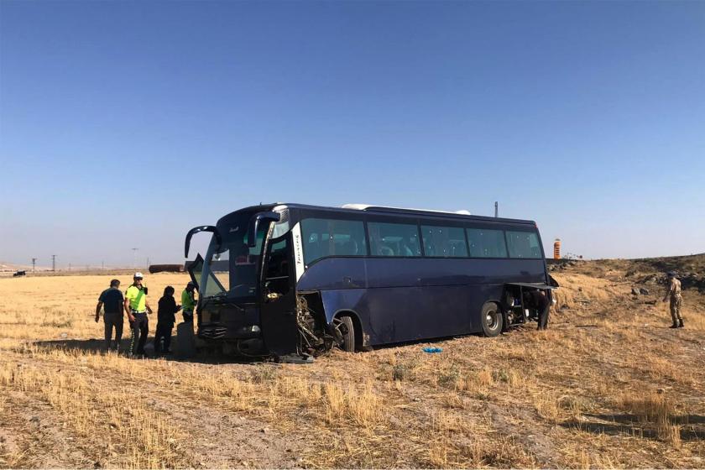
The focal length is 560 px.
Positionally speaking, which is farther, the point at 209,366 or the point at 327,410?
the point at 209,366

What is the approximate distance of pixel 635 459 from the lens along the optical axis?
5672 mm

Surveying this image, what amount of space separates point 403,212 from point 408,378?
6.01m

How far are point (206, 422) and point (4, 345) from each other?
10086 millimetres

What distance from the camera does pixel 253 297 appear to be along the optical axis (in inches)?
454

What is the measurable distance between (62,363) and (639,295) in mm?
31155

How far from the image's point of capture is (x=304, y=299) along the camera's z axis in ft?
39.2

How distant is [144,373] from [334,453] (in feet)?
17.9

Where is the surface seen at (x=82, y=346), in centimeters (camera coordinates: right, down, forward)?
(-674, 278, 1388)

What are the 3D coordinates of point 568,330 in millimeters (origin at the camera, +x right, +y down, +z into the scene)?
(7020, 3094, 18047)

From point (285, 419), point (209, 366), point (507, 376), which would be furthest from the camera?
point (209, 366)

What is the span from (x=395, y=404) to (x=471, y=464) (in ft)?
8.06

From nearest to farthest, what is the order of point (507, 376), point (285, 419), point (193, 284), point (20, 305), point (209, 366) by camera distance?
point (285, 419), point (507, 376), point (209, 366), point (193, 284), point (20, 305)

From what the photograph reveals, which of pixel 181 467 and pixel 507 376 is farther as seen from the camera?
pixel 507 376

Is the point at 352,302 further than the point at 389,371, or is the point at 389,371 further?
the point at 352,302

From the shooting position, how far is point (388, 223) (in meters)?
14.3

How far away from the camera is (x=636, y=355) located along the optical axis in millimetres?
13078

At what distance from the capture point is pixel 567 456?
5688 mm

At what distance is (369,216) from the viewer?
13.9 metres

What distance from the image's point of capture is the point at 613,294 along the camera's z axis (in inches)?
1299

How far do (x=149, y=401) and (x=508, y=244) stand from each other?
1342cm

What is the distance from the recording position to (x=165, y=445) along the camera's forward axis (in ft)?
18.5

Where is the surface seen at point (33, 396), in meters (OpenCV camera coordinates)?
(-4.43, 2.24, 7.72)
